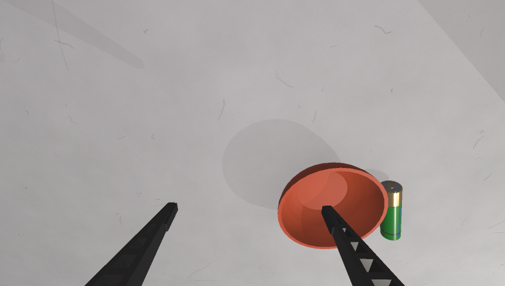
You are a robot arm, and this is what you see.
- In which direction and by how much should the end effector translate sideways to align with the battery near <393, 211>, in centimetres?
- It's 13.6 centimetres right.
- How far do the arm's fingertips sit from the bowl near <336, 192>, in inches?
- 4.8 inches away.
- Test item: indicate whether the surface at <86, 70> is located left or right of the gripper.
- Left, as far as I can tell.
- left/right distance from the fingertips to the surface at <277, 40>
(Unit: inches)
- 0.8 inches right or so.
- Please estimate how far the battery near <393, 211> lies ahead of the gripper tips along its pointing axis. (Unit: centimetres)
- That'd be 5.9 centimetres.
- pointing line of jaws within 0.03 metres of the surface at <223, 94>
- No.
